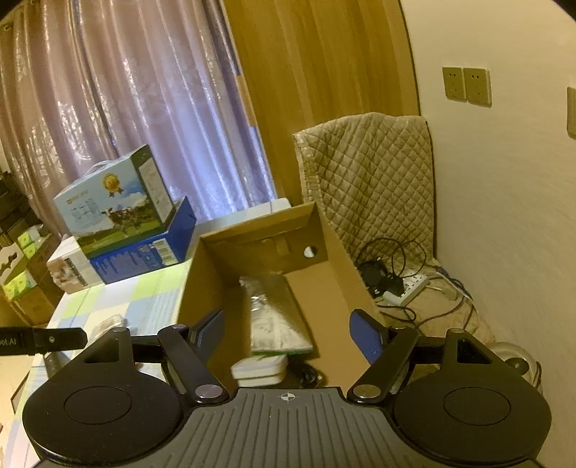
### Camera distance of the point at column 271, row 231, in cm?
46.0 centimetres

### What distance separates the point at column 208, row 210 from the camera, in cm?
162.7 centimetres

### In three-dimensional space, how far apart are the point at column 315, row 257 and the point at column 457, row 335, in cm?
42.9 centimetres

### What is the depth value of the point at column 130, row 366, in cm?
6.0 centimetres

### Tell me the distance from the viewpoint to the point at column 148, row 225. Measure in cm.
58.1 centimetres

